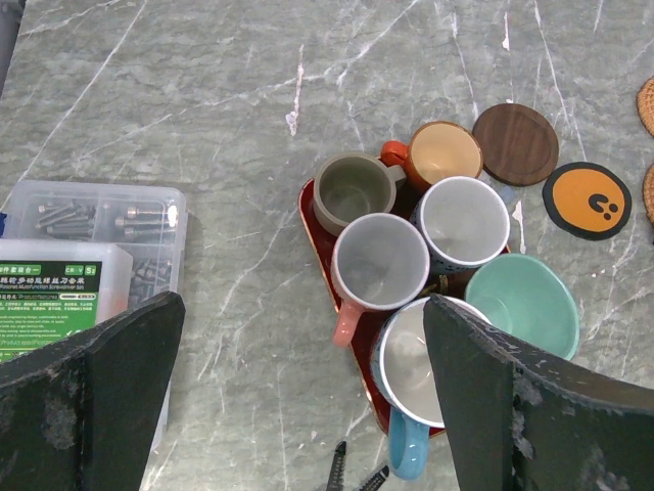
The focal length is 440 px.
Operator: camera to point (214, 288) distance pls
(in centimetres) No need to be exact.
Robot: 38
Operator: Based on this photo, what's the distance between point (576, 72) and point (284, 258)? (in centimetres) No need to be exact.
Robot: 38
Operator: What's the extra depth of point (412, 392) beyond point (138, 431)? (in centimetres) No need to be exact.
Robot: 25
